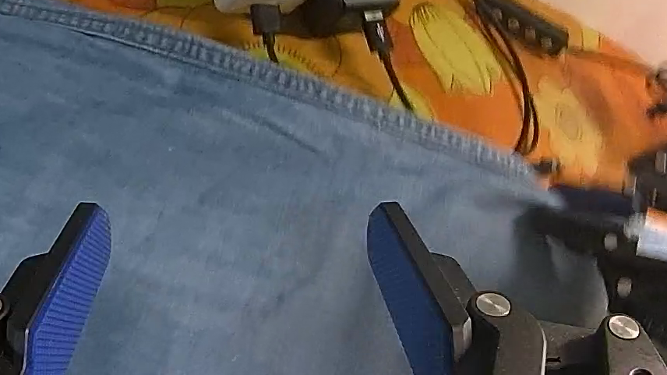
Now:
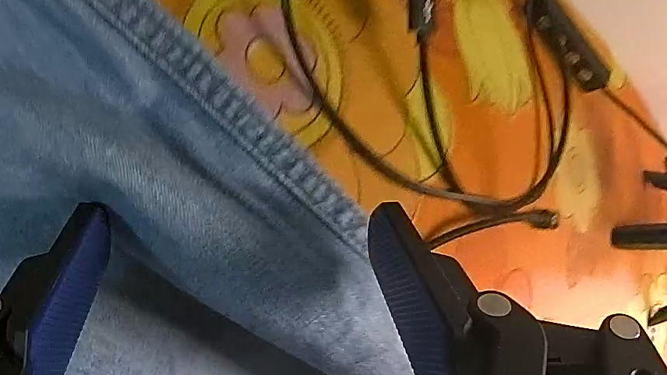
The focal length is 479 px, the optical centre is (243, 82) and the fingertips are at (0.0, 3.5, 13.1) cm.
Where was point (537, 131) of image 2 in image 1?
[517, 102]
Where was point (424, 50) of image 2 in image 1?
[388, 64]
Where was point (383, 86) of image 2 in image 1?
[369, 101]
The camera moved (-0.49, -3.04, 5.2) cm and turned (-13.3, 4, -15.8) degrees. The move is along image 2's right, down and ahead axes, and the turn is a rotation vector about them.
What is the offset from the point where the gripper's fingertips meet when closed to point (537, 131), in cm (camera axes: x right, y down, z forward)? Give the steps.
Match in image 1: (517, 102)
Lens distortion: too large to triangulate
Depth by eye ≈ 20.4 cm
Right of the camera ≈ 14.5 cm
Down from the camera ≈ 2.4 cm
From the fingertips = (right, down, depth) - fingertips = (14.5, 2.4, 20.4) - (0.0, 3.5, 13.1) = (14.5, -1.1, 7.3) cm
Would the fingertips close on that exact spot? no
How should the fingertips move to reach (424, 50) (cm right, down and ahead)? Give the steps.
Match in image 1: (388, 64)
Lens distortion: small
Corrected for the turn = (388, 64) rotated by (13.3, -4, 15.8) degrees = (371, -11)
Disparity in y = -11 - 50 = -61 px
Pixels from centre = -11 - 82 = -93 px
Depth = (focal length × move down - pixels from centre × move ahead) / disparity = (479 × (-3.04) - (-93) × 5.2) / (-61) = (-1456.16 - (-483.6)) / (-61) = -972.56 / (-61) = 15.9 cm
Right of the camera ≈ 6.3 cm
Down from the camera ≈ -1.1 cm
From the fingertips = (right, down, depth) - fingertips = (6.3, -1.1, 15.9) - (0.0, 3.5, 13.1) = (6.3, -4.6, 2.8) cm
Would the fingertips close on that exact spot? no
